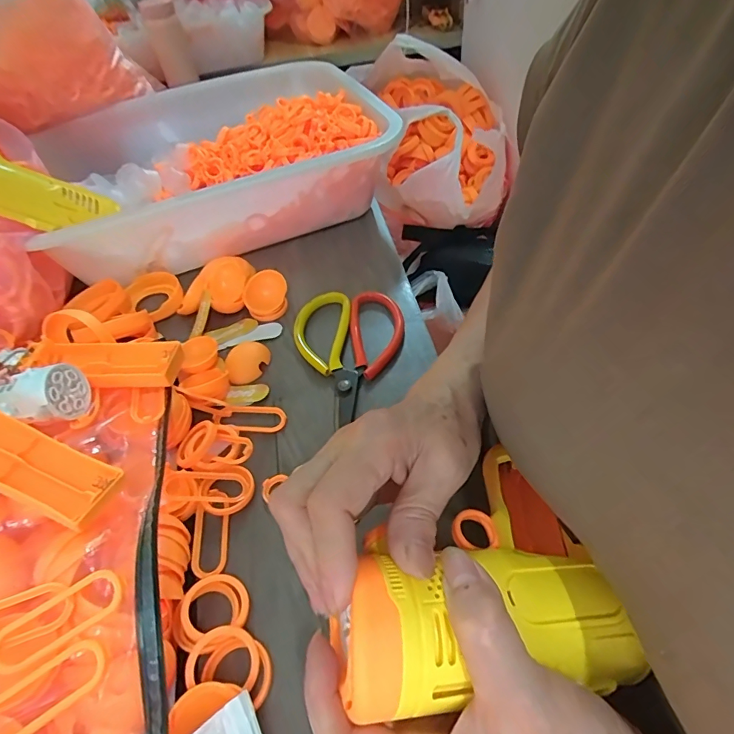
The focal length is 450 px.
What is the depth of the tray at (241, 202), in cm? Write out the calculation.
Edges: (28, 243), (404, 130)
True size ≈ 44.6 cm
Size in the image = √((404 - 28)² + (243 - 130)²) = 393 px
Depth = focal length × true size / size in the image = 450 × 44.6 / 393 = 51.1 cm
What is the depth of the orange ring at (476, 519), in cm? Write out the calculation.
Edges: (451, 531), (496, 531)
True size ≈ 2.3 cm
Size in the image = 496 - 451 = 45 px
Depth = focal length × true size / size in the image = 450 × 2.3 / 45 = 23.0 cm
